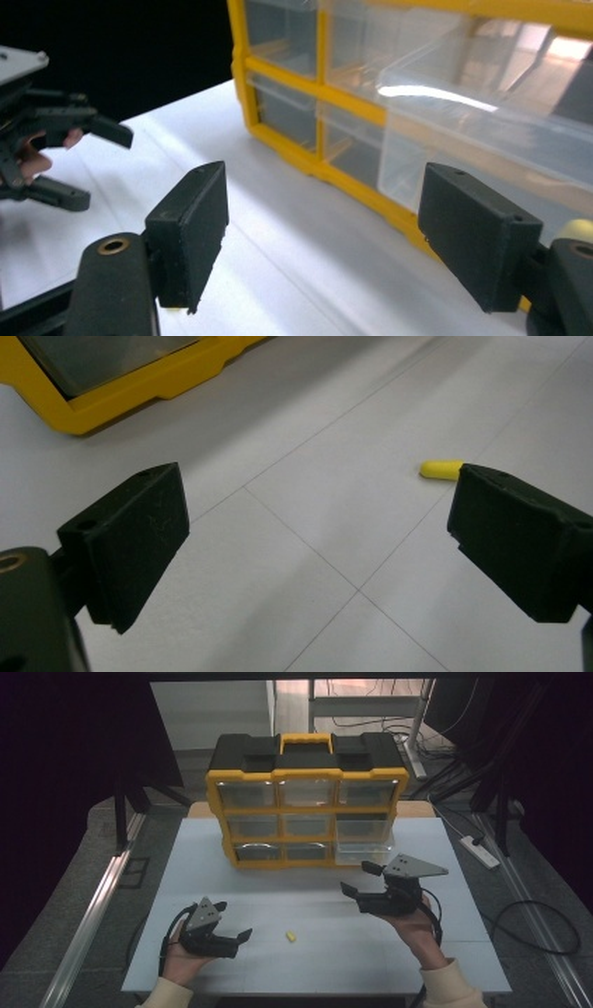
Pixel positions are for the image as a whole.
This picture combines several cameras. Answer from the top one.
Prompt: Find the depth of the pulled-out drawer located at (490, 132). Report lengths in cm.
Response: Around 11.8 centimetres.

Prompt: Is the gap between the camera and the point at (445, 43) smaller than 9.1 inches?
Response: Yes.

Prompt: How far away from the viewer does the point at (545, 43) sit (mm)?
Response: Around 164 millimetres.

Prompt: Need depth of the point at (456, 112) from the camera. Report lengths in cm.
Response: Around 12.1 centimetres.

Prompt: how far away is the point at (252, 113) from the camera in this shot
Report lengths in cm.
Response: Around 41.8 centimetres.

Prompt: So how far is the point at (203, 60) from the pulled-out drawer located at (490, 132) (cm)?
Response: Around 111.4 centimetres.

